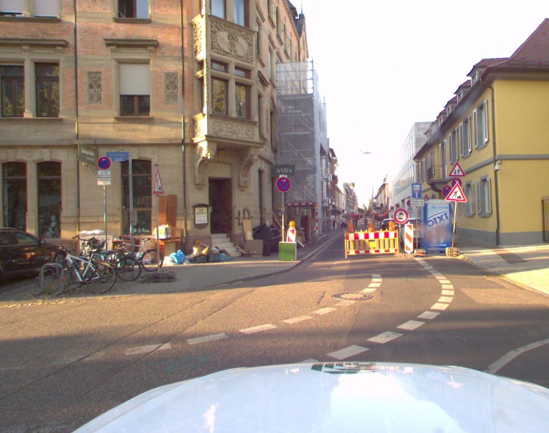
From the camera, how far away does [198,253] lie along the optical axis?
1503cm

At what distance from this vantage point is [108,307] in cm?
794

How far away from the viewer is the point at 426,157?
115 ft

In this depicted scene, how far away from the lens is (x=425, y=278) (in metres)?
9.30

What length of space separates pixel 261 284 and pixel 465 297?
4.81 metres

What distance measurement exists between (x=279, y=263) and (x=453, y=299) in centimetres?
754

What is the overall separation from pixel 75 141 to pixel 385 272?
488 inches

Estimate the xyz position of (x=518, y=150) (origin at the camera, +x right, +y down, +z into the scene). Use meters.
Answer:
(11.18, -2.99, 16.56)

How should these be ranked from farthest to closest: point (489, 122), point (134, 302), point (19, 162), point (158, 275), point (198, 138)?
point (489, 122), point (19, 162), point (198, 138), point (158, 275), point (134, 302)

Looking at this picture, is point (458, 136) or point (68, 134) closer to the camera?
point (68, 134)

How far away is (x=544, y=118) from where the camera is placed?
54.2 feet

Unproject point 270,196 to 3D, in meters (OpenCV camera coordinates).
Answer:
(-0.03, -1.05, 21.13)

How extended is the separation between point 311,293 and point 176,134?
402 inches

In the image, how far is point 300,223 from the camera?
2790 cm

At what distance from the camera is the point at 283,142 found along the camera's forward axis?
25.8 m

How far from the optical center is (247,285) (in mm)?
9820

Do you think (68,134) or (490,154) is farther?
(490,154)

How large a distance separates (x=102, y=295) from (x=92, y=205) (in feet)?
25.2

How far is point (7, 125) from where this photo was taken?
650 inches

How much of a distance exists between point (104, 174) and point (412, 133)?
40.3 m

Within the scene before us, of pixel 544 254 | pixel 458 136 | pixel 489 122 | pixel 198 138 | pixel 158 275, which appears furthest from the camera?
pixel 458 136

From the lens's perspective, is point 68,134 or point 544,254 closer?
point 544,254

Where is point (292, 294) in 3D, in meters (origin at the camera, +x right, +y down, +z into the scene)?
(0.43, 1.56, 8.13)
